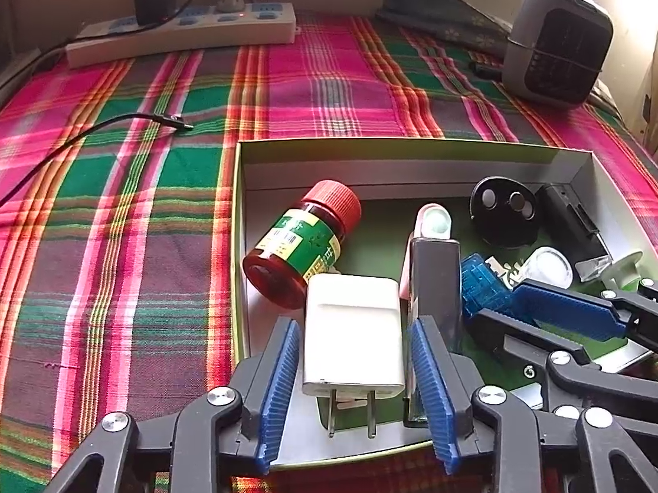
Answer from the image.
Operator: The red-capped bottle: how wide in m?
Robot: 0.029 metres.
Operator: I want the one farther from the camera, the bright plaid cloth or the power strip.
Robot: The power strip.
Operator: How long is the red-capped bottle, as best you can tell in m?
Robot: 0.062 metres.
Operator: please estimate depth for the red-capped bottle
In m, please.
Robot: 0.140 metres.
